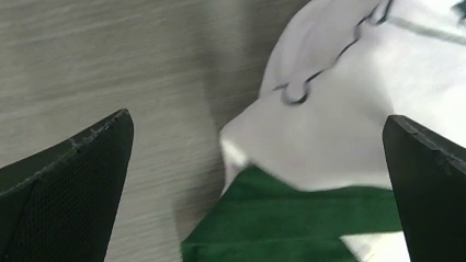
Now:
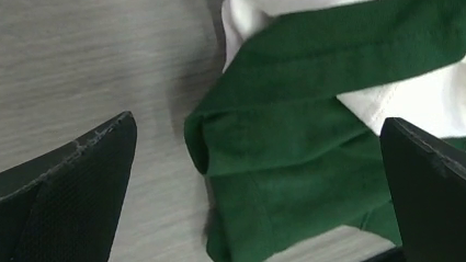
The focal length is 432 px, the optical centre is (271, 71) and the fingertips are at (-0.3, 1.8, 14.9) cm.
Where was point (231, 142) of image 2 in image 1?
out of view
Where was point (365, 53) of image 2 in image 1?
[355, 203]
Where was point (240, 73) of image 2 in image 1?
[231, 208]
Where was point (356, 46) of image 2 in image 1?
[346, 197]
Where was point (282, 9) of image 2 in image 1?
[265, 166]
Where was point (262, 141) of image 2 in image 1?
out of view
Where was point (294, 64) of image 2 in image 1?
[284, 202]
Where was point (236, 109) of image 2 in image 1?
[226, 243]
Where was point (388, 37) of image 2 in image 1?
[376, 195]
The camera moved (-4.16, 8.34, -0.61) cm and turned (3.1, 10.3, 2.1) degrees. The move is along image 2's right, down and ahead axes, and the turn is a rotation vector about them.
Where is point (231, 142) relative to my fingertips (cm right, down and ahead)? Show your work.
In image 1: out of view, so can't triangulate
Depth by eye ≈ 22.4 cm
Right of the camera = (x - centre x) · depth / focal length = (231 - 271) · 22.4 / 432 = -2.1 cm
Down from the camera = (y - centre y) · depth / focal length = (142 - 71) · 22.4 / 432 = 3.7 cm
From the fingertips = (right, down, depth) - fingertips = (-2.1, 3.7, 22.4) - (-0.3, 1.8, 14.9) = (-1.8, 1.9, 7.5) cm
Would closing now pinch that exact spot? no
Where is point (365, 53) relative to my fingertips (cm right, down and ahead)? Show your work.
In image 1: (355, 203)
Lens distortion: small
Corrected for the turn = (355, 203) rotated by (-3.1, -10.3, -2.1) degrees = (282, 224)
Shift in y = 224 - 53 = 171 px
Pixels from centre = 224 - 71 = 153 px
Depth = (focal length · move down - pixels from centre · move ahead) / shift = (432 · 8.34 - 153 · (-0.61)) / 171 = (3602.88 - (-93.33)) / 171 = 3696.21 / 171 = 21.6 cm
Right of the camera = (x - centre x) · depth / focal length = (365 - 271) · 21.6 / 432 = 4.7 cm
Down from the camera = (y - centre y) · depth / focal length = (53 - 71) · 21.6 / 432 = -0.9 cm
From the fingertips = (right, down, depth) - fingertips = (4.7, -0.9, 21.6) - (-0.3, 1.8, 14.9) = (5.0, -2.7, 6.7) cm
Would closing now pinch that exact spot? no
